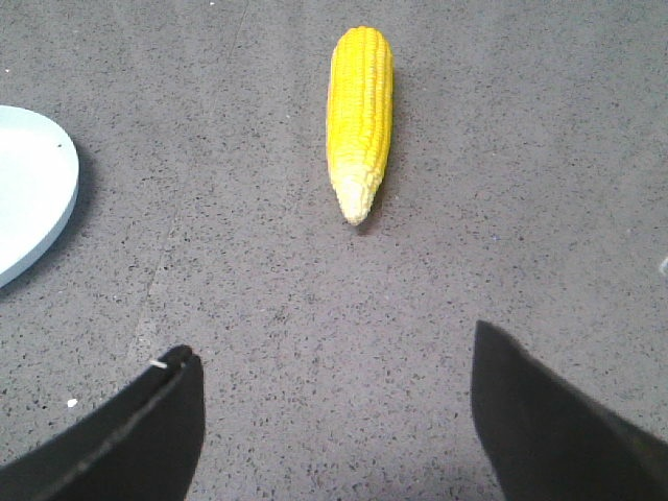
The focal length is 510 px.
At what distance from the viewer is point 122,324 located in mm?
307

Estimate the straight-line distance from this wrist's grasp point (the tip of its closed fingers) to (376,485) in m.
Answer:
0.165

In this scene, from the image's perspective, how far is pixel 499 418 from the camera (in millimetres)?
102

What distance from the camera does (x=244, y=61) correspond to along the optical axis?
18.29 inches

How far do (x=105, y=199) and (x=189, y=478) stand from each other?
11.80 inches

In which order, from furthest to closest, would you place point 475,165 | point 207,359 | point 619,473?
point 475,165, point 207,359, point 619,473

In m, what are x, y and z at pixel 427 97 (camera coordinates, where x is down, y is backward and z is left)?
(-0.118, -0.433, -0.081)

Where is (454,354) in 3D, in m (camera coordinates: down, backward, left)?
(0.066, -0.295, -0.071)

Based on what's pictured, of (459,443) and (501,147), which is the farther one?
(501,147)

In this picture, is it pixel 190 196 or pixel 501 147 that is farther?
pixel 501 147

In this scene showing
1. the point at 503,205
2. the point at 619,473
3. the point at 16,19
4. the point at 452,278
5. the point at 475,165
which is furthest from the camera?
the point at 16,19

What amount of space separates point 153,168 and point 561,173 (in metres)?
0.300

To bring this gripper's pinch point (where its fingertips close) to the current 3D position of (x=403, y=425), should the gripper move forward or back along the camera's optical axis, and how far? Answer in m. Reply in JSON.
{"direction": "forward", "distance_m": 0.155}

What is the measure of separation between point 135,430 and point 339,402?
0.208 metres

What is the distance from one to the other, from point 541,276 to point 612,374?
0.068 m

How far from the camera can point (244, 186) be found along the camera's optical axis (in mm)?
373

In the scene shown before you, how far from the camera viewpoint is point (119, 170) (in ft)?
1.253

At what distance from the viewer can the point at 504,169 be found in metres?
0.382

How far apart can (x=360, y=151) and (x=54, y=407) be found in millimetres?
231

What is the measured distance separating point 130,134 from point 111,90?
62mm

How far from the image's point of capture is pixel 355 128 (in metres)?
0.347

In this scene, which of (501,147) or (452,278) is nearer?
(452,278)

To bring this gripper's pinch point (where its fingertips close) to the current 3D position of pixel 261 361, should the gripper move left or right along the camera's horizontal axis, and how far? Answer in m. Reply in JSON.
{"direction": "left", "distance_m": 0.042}

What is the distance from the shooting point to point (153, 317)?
12.17 inches

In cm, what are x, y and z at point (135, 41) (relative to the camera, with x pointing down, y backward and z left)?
(-18.3, -48.1, 18.2)

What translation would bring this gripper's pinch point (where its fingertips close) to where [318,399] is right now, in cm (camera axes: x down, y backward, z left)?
(5.5, -16.3, 0.9)

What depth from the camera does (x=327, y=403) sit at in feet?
0.913
